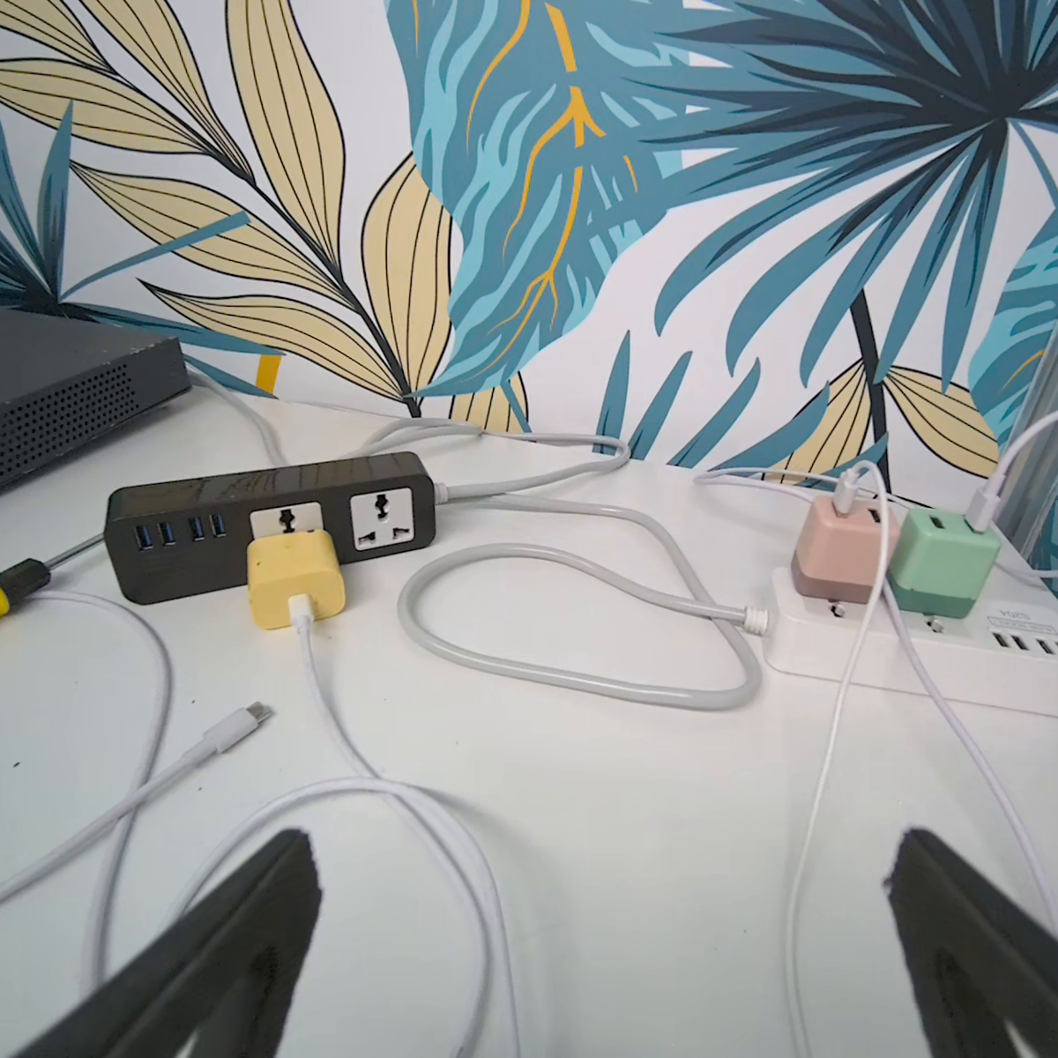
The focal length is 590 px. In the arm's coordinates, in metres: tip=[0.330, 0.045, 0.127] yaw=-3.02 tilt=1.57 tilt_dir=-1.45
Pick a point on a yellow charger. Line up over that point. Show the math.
Yellow charger: at (296, 569)
Spot straight below the gripper: below the image
Error right in the image: about -0.150 m
Error up in the image: about 0.195 m
Image right, in the arm's axes = (cos(yaw), sin(yaw)) = (cos(-3.02), sin(-3.02)) = (-0.993, -0.121)
Image up, in the arm's axes = (-sin(yaw), cos(yaw)) = (0.121, -0.993)
Move = error right * image right + error up * image up = -0.150 * (-0.993, -0.121) + 0.195 * (0.121, -0.993) = (0.173, -0.175) m
Goal = tip + move = (0.330, 0.045) + (0.173, -0.175) = (0.503, -0.130) m
Length of the move = sqrt(0.173^2 + (-0.175)^2) = 0.246 m
Already lined up (within 0.02 m)? 0.246 >= 0.02, so no
